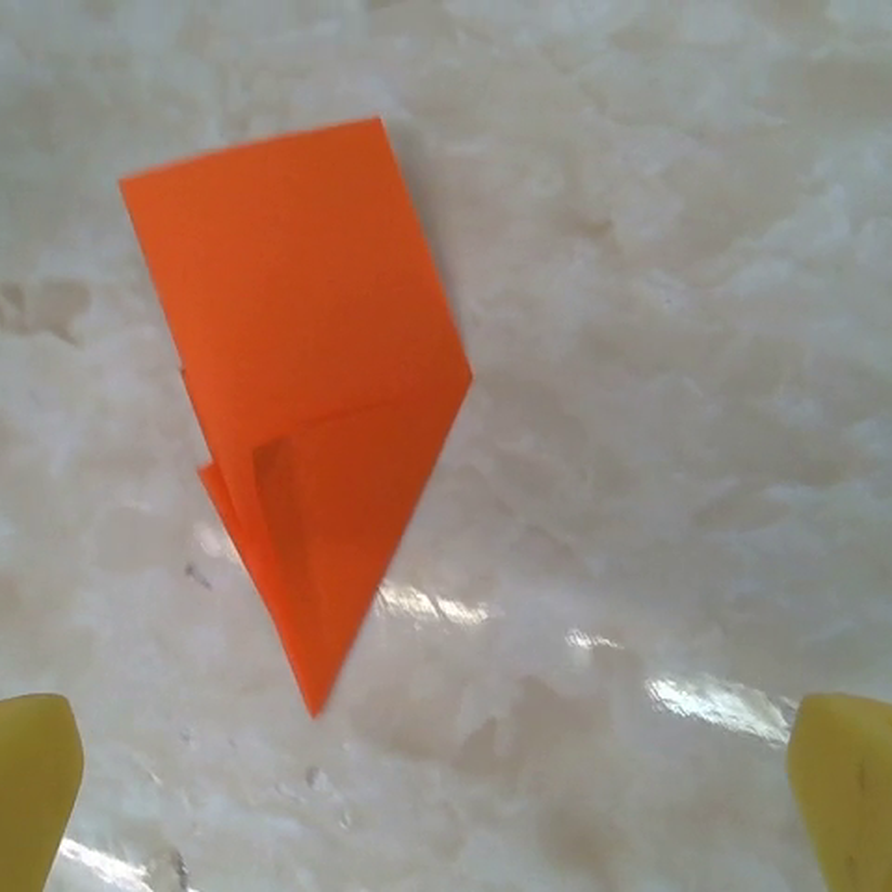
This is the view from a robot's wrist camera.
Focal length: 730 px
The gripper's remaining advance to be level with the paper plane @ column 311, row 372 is 16.0 cm.
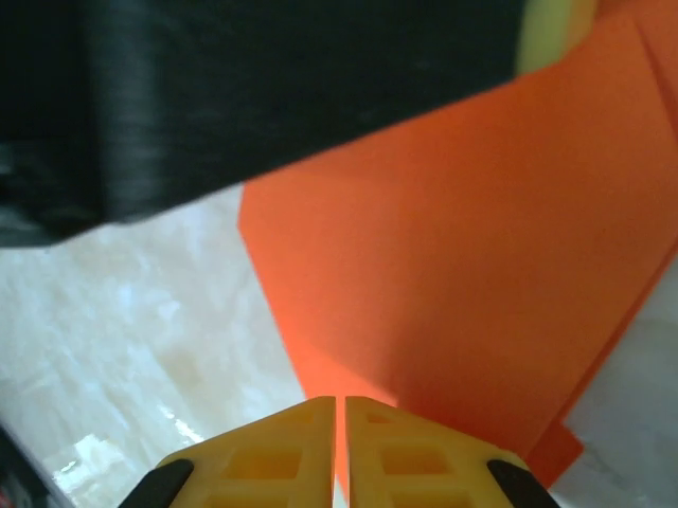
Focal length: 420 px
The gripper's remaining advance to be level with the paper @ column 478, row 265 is 0.7 cm.
